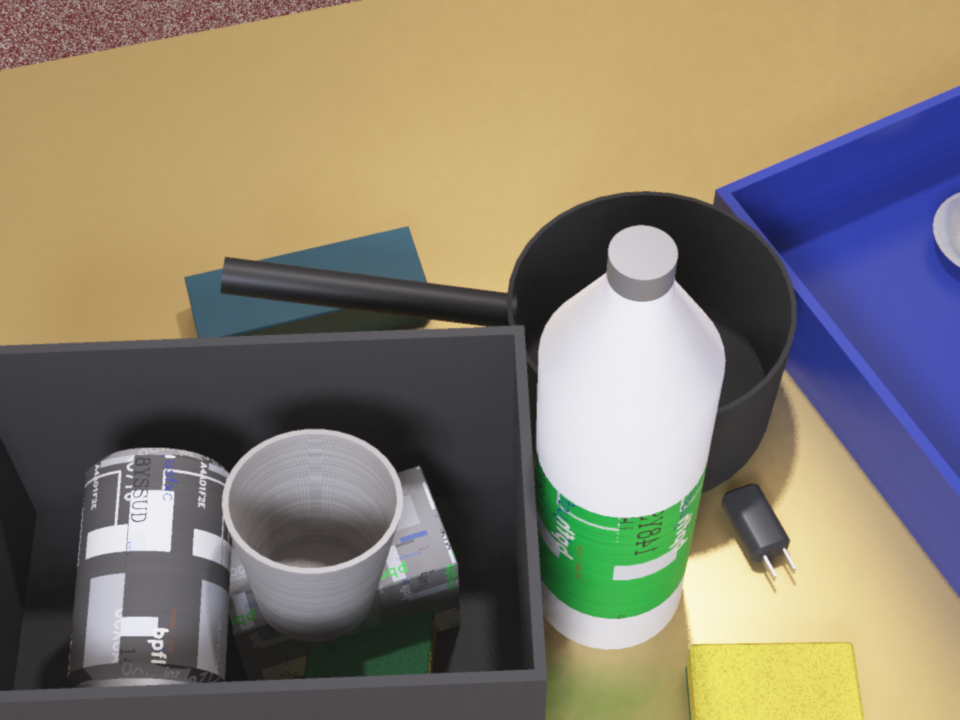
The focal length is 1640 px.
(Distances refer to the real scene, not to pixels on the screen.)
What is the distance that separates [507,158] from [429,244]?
0.094 metres

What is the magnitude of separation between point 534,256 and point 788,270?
0.509 feet

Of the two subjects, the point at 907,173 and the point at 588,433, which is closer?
the point at 588,433

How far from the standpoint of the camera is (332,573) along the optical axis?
78.5 centimetres

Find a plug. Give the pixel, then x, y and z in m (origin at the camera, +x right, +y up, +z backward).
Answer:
[757,526], at (0.163, -0.098, -0.966)

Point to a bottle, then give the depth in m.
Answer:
(623,444), 0.758 m

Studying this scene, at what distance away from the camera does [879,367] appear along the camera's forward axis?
3.432ft

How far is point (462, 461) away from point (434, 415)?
5.3 cm

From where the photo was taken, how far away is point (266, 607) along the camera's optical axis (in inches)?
32.86

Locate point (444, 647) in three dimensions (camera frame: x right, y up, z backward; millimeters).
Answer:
(-20, -165, -940)

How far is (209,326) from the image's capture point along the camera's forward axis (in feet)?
3.393

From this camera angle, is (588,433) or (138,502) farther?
(138,502)

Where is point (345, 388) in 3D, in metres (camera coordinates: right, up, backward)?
(-0.073, -0.016, -0.896)

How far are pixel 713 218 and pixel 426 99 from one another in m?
0.274

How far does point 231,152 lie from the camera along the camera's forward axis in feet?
3.810

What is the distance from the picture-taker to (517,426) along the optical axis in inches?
33.96

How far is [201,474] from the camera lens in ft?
2.773

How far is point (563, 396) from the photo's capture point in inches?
29.82

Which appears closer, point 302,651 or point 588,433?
point 588,433
